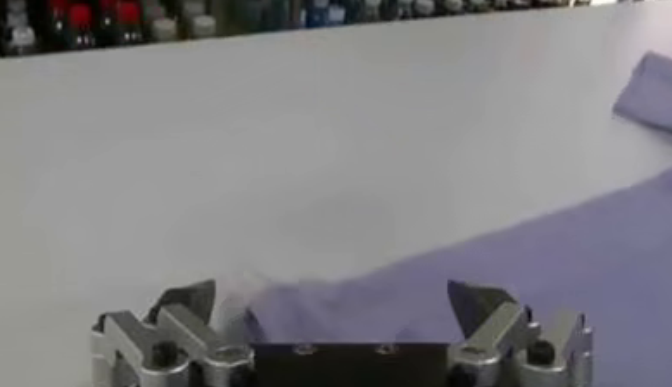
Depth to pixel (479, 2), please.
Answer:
122.9 cm
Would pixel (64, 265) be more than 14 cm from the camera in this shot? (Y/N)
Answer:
Y
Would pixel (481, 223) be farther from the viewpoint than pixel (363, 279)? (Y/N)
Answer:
Y
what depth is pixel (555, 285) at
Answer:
27.3 cm
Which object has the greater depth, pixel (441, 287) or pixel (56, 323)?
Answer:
pixel (441, 287)
